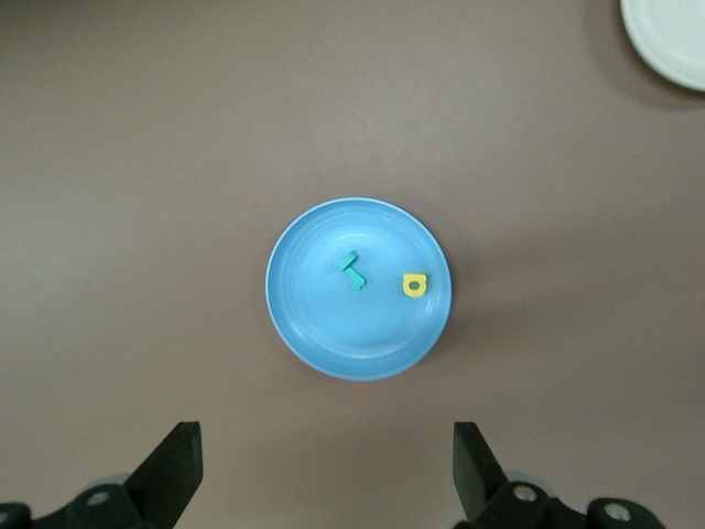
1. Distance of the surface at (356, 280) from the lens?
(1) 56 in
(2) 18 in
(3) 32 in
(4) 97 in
(2) 18 in
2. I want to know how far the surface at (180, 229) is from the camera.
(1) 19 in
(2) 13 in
(1) 19 in
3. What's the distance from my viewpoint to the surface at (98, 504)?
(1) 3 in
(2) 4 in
(2) 4 in
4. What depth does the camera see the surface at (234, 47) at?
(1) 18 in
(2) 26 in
(1) 18 in
